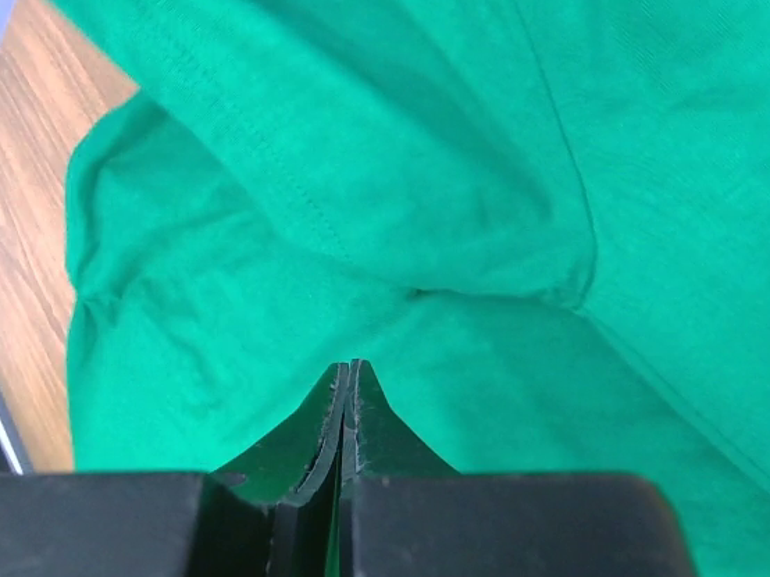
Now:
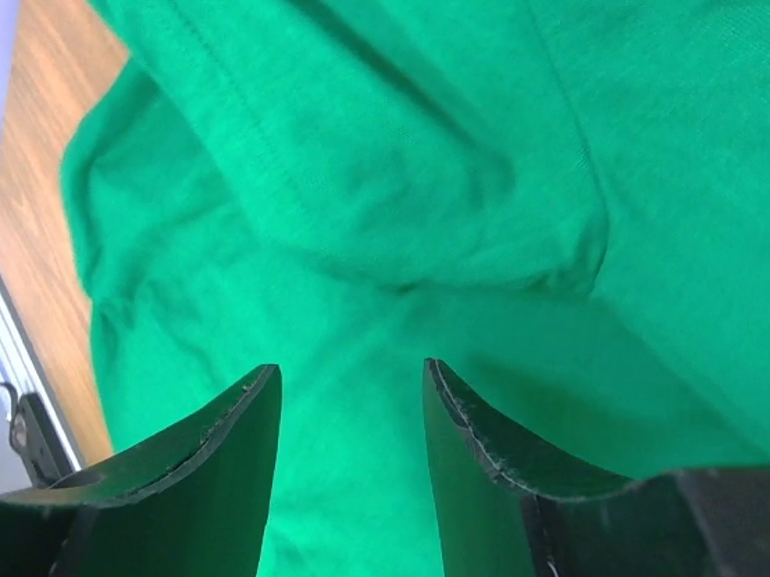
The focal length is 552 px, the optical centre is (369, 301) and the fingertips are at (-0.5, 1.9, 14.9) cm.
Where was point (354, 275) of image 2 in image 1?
[369, 280]
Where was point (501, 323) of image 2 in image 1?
[499, 330]
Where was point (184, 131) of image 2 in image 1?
[206, 143]
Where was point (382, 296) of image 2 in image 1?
[392, 302]
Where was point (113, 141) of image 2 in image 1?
[130, 143]
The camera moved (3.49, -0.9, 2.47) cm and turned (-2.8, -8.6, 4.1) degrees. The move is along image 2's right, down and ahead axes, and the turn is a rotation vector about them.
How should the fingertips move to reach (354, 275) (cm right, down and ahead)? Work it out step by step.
Match in image 1: (369, 280)
Lens distortion: small
With the camera's turn undone = (369, 280) rotated by (2.8, 8.6, -4.1) degrees = (450, 250)
Parallax in x = 450 − 354 = 96 px
Pixels from centre = 450 − 369 = 81 px
Depth = (focal length × move right − pixels from centre × move ahead) ÷ parallax = (552 × 3.49 − 81 × 2.47) ÷ 96 = (1926.48 − 200.07) ÷ 96 = 1726.41 ÷ 96 = 18.0 cm
Right of the camera = (x − centre x) × depth ÷ focal length = (354 − 369) × 18.0 ÷ 552 = -0.5 cm
Down from the camera = (y − centre y) × depth ÷ focal length = (275 − 301) × 18.0 ÷ 552 = -0.8 cm
Offset = (right, down, depth) − fingertips = (-0.5, -0.8, 18.0) − (-0.5, 1.9, 14.9) = (0.0, -2.7, 3.1) cm
Between the fingers? no
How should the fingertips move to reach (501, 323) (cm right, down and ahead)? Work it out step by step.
Match in image 1: (499, 330)
Lens distortion: small
With the camera's turn undone = (499, 330) rotated by (2.8, 8.6, -4.1) degrees = (591, 291)
Parallax in x = 591 − 501 = 90 px
Pixels from centre = 591 − 369 = 222 px
Depth = (focal length × move right − pixels from centre × move ahead) ÷ parallax = (552 × 3.49 − 222 × 2.47) ÷ 90 = (1926.48 − 548.34) ÷ 90 = 1378.14 ÷ 90 = 15.3 cm
Right of the camera = (x − centre x) × depth ÷ focal length = (501 − 369) × 15.3 ÷ 552 = 3.7 cm
Down from the camera = (y − centre y) × depth ÷ focal length = (323 − 301) × 15.3 ÷ 552 = 0.6 cm
Offset = (right, down, depth) − fingertips = (3.7, 0.6, 15.3) − (-0.5, 1.9, 14.9) = (4.2, -1.3, 0.4) cm
Between the fingers? maybe
